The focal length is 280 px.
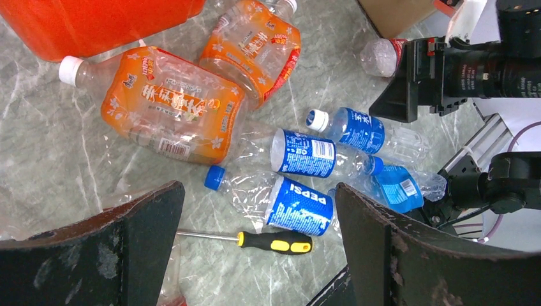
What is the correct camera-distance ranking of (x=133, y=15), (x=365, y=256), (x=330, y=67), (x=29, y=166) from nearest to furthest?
(x=365, y=256)
(x=29, y=166)
(x=133, y=15)
(x=330, y=67)

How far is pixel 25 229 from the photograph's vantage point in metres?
0.279

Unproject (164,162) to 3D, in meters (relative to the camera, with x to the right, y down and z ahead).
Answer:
(-0.131, 0.010, 0.344)

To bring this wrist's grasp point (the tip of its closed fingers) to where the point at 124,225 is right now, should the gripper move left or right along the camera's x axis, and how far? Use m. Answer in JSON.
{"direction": "left", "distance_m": 0.041}

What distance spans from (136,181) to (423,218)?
0.471 m

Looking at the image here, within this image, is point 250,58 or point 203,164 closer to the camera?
point 203,164

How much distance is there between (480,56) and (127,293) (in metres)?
0.390

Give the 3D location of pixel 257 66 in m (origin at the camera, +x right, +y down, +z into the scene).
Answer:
(-0.016, -0.115, 0.360)

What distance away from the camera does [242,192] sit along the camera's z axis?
1.195 ft

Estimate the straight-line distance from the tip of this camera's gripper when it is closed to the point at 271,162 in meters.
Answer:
0.227

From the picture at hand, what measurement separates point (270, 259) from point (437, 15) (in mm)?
684

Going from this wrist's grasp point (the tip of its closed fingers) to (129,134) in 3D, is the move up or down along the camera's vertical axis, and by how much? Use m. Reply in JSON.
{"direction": "up", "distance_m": 0.038}

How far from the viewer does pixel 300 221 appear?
352 millimetres

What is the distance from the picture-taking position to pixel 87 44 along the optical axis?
319 mm

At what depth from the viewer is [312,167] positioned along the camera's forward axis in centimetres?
37.4

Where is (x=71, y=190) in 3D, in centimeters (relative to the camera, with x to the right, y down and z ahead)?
(-22.0, 4.0, 30.1)

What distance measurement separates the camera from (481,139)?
2.020 feet

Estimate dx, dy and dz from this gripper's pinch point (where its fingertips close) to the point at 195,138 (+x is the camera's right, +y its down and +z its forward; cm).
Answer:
(-7.5, -3.6, 15.2)

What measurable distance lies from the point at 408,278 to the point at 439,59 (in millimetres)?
343

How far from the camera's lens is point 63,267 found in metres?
0.063

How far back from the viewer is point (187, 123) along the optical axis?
0.301m

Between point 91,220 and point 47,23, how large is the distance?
278 mm

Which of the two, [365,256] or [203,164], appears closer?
[365,256]

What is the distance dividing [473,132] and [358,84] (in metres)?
0.324

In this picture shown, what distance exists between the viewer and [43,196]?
291 mm

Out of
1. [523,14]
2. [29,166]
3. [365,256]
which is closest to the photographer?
[365,256]

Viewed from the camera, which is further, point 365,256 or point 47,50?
point 47,50
